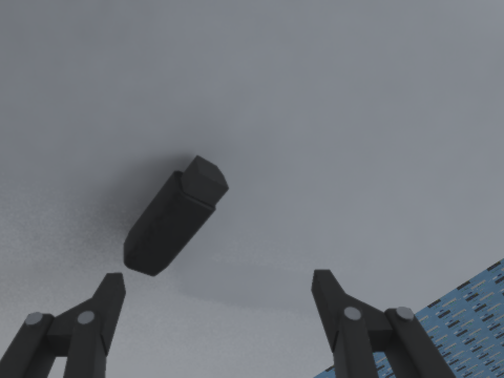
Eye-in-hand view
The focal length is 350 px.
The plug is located 3.0 cm from the end effector's fingertips.
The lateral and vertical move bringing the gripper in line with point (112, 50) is 2.9 cm to the left and 7.5 cm up.
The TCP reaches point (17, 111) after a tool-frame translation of 5.8 cm to the left, 5.9 cm up and 0.7 cm forward.
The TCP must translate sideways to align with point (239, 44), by 0.6 cm to the right.
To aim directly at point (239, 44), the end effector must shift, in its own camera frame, up.
